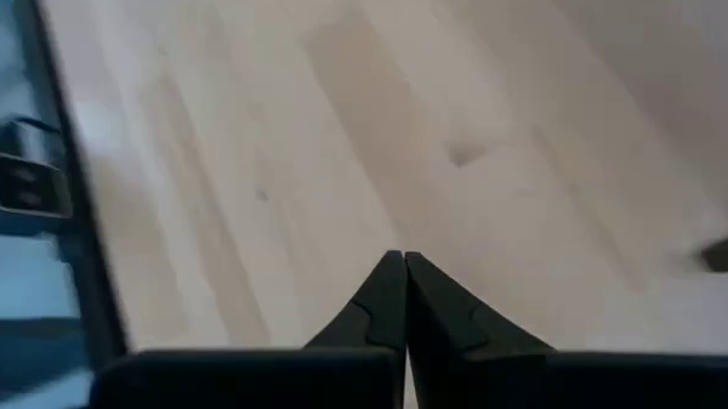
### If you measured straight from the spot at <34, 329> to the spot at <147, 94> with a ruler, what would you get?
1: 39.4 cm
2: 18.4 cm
2

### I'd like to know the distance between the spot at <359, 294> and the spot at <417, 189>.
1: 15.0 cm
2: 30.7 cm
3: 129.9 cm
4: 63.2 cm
1

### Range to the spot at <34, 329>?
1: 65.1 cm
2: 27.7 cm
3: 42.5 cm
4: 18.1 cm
2

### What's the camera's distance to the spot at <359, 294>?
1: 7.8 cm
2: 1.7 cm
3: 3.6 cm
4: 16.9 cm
1

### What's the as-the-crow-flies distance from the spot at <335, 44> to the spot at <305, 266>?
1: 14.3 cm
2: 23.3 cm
1

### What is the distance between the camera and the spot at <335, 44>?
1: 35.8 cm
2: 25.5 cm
2

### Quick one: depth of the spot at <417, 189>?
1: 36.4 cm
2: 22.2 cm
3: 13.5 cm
2

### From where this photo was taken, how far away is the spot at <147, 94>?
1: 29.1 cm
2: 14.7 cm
1

